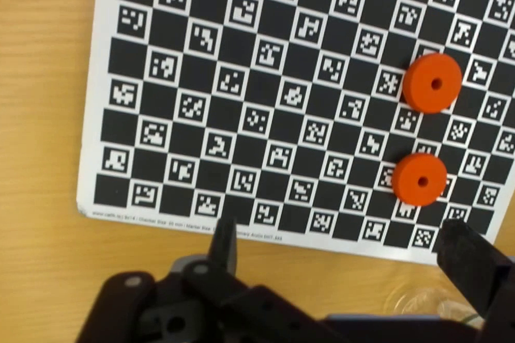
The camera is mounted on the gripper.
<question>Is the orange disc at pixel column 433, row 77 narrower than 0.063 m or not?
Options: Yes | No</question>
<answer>Yes</answer>
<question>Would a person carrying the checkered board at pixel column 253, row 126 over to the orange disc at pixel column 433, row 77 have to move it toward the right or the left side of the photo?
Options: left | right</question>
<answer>right</answer>
